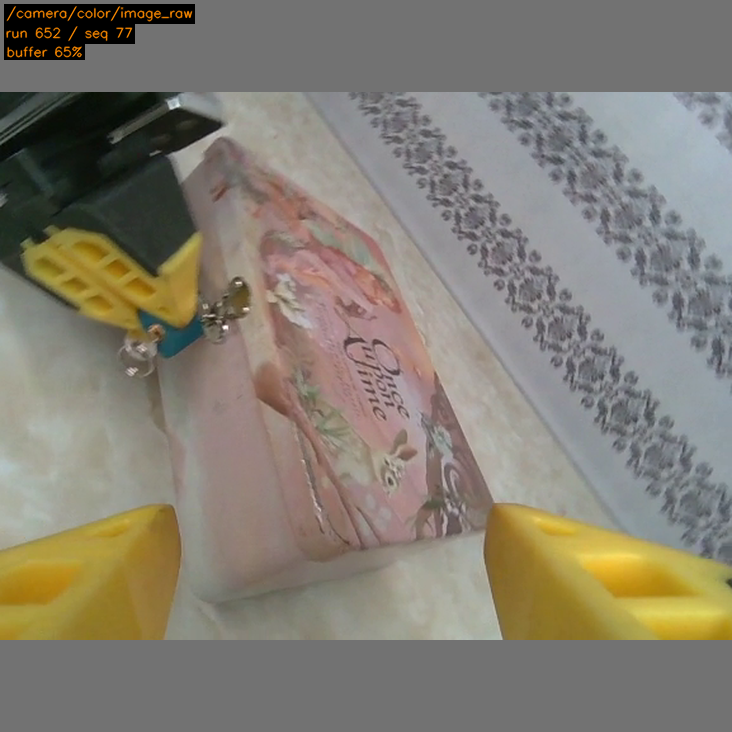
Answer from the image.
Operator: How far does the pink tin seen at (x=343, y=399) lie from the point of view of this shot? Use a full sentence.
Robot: In this image, the depth of the pink tin seen at (x=343, y=399) is roughly 0.25m.
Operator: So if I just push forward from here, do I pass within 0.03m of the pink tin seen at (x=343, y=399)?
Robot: No.
